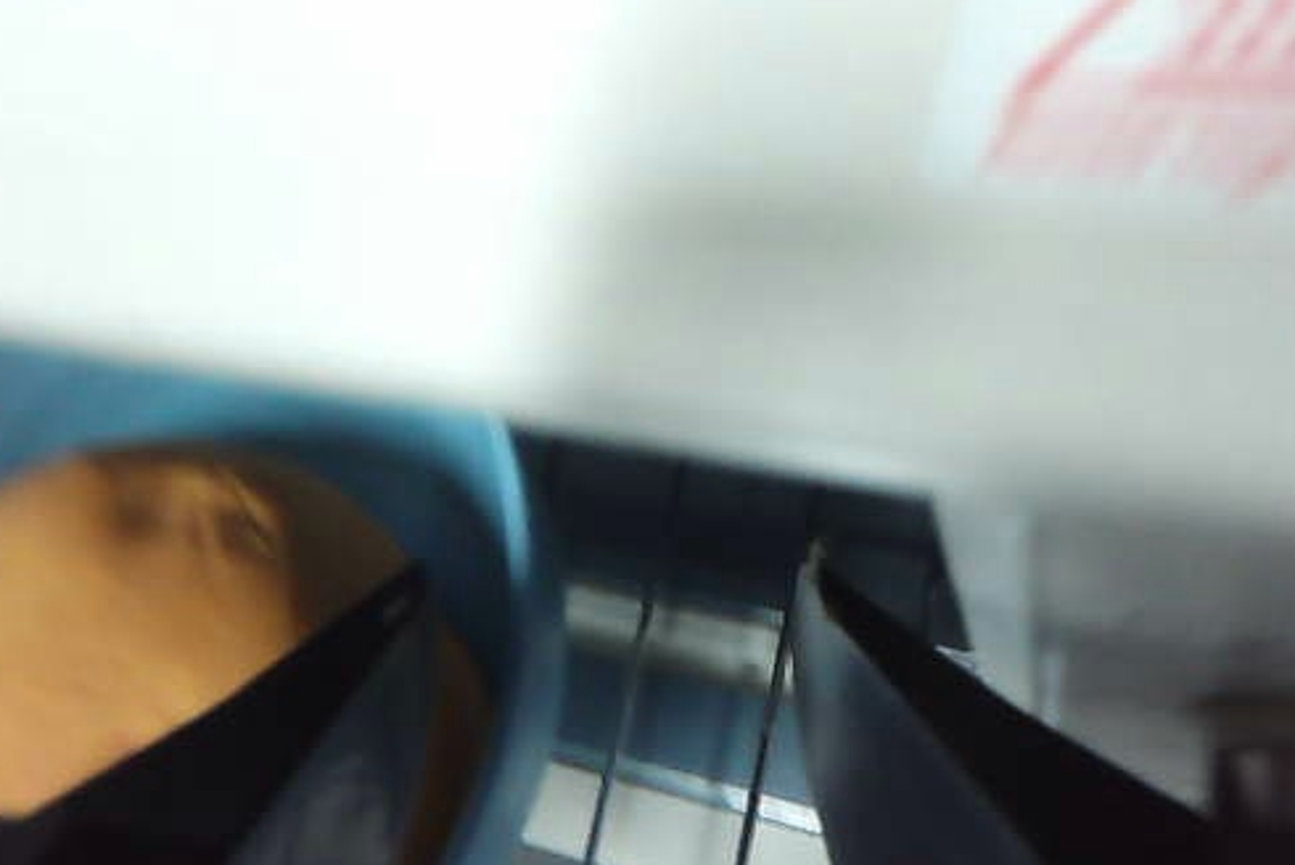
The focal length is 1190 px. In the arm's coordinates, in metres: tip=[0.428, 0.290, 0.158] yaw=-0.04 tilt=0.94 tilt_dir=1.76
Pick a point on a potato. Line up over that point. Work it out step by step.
Potato: pixel (107, 620)
Spot straight below the gripper: (614, 593)
Gap right in the picture: about -0.064 m
Gap up in the picture: about 0.001 m
Picture right, in the arm's axes = (cos(yaw), sin(yaw)) = (cos(-0.04), sin(-0.04)) = (0.999, -0.040)
Picture up, in the arm's axes = (-sin(yaw), cos(yaw)) = (0.040, 0.999)
Move = gap right * picture right + gap up * picture up = -0.064 * (0.999, -0.040) + 0.001 * (0.040, 0.999) = (-0.064, 0.004) m
Goal = tip + move = (0.428, 0.290) + (-0.064, 0.004) = (0.364, 0.294) m
Distance to move = sqrt((-0.064)^2 + 0.004^2) = 0.064 m
Lined up before the move (within 0.02 m)? 0.064 >= 0.02, so no
